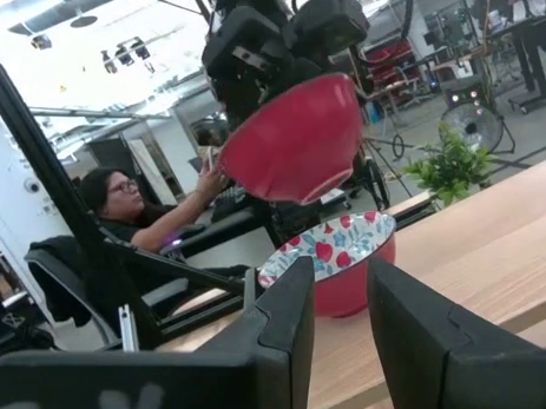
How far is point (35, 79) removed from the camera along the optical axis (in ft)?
12.17

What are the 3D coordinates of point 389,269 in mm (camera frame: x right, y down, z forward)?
(29, 16, 92)

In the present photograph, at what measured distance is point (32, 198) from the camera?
3.77 metres

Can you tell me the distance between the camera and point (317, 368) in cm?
27.0

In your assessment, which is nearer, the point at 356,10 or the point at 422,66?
the point at 356,10

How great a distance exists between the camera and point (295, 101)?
229 millimetres

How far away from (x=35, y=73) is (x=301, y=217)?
12.709 ft

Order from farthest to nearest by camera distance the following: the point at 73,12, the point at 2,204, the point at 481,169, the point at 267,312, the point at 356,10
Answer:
the point at 2,204 → the point at 73,12 → the point at 481,169 → the point at 356,10 → the point at 267,312

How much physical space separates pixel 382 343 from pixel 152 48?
13.988 feet

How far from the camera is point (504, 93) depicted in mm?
3433

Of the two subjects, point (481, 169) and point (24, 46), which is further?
point (24, 46)

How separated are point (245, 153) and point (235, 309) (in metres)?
0.60

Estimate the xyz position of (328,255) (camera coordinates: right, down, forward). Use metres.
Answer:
(0.052, 0.047, 0.355)

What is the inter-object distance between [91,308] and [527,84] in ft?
12.95

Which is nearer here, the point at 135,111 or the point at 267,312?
the point at 267,312

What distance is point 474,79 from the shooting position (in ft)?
11.40

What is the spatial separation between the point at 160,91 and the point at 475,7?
314.9 cm

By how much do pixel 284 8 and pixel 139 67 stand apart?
389.5 cm

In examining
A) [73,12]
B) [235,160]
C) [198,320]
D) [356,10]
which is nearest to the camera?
[235,160]

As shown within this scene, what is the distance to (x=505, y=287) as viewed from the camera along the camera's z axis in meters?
0.26

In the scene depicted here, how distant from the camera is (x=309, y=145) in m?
0.23

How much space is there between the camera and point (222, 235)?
1.28 meters

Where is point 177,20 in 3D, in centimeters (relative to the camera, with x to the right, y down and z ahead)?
(-93.7, -181.6, 382.7)
